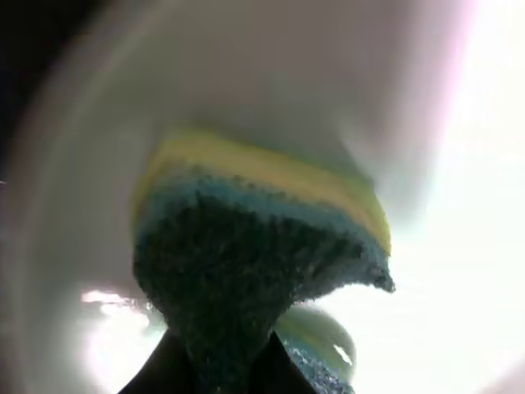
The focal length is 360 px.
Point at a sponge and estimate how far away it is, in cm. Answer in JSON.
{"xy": [261, 229], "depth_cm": 7.7}
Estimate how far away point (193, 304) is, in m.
0.074
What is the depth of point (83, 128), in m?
0.077
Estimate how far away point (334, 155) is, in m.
0.091
